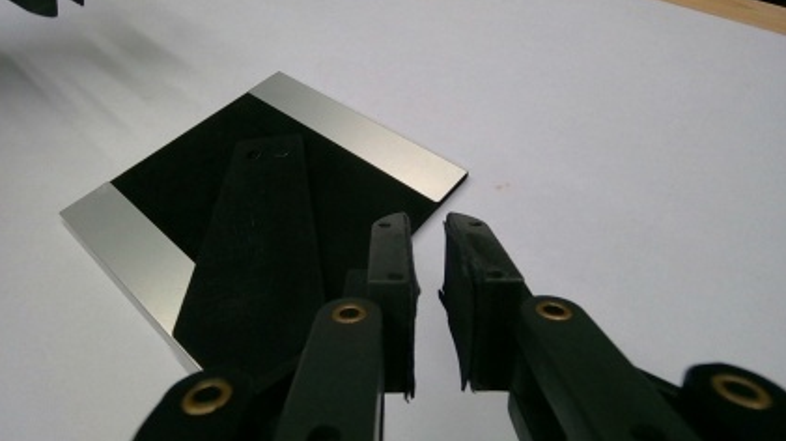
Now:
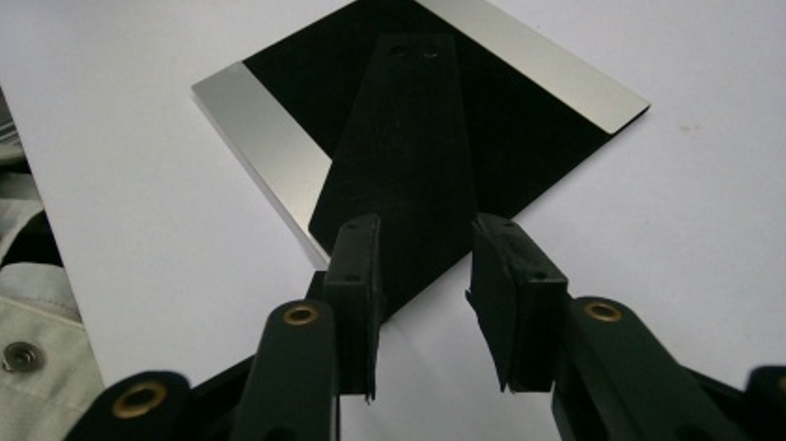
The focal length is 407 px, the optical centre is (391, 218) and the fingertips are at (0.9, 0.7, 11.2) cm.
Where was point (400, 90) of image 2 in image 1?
[255, 191]
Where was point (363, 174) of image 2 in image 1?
[222, 274]
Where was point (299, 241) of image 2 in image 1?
[170, 347]
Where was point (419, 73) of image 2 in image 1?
[271, 173]
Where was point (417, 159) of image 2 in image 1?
[270, 253]
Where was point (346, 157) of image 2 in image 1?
[207, 261]
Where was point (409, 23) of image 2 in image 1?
[265, 126]
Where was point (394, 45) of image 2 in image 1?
[250, 150]
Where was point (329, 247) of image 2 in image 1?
[192, 350]
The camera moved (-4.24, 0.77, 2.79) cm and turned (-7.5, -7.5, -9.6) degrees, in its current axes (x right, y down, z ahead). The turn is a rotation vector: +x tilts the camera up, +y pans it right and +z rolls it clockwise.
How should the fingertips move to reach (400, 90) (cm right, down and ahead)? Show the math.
Same point in image 1: (255, 191)
Lens distortion: small
Without the rotation = (255, 191) rotated by (7.5, 7.5, 9.6) degrees = (320, 121)
Parallax in x = 320 - 400 = -80 px
Pixels from centre = 320 - 391 = -71 px
Depth = (focal length * move right - pixels from centre * move ahead) / parallax = (407 * (-4.24) - (-71) * 2.79) / (-80) = (-1725.68 - (-198.09)) / (-80) = -1527.59 / (-80) = 19.1 cm
Right of the camera = (x - centre x) * depth / focal length = (400 - 391) * 19.1 / 407 = 0.4 cm
Down from the camera = (y - centre y) * depth / focal length = (90 - 218) * 19.1 / 407 = -6.0 cm
Offset = (right, down, depth) - fingertips = (0.4, -6.0, 19.1) - (0.9, 0.7, 11.2) = (-0.5, -6.7, 7.9) cm
Between the fingers? no
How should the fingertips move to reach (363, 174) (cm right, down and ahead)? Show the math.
Same point in image 1: (222, 274)
Lens distortion: small
Without the rotation = (222, 274) rotated by (7.5, 7.5, 9.6) degrees = (280, 196)
Parallax in x = 280 - 363 = -83 px
Pixels from centre = 280 - 391 = -111 px
Depth = (focal length * move right - pixels from centre * move ahead) / parallax = (407 * (-4.24) - (-111) * 2.79) / (-83) = (-1725.68 - (-309.69)) / (-83) = -1415.99 / (-83) = 17.1 cm
Right of the camera = (x - centre x) * depth / focal length = (363 - 391) * 17.1 / 407 = -1.2 cm
Down from the camera = (y - centre y) * depth / focal length = (174 - 218) * 17.1 / 407 = -1.8 cm
Offset = (right, down, depth) - fingertips = (-1.2, -1.8, 17.1) - (0.9, 0.7, 11.2) = (-2.1, -2.5, 5.9) cm
Between the fingers? no
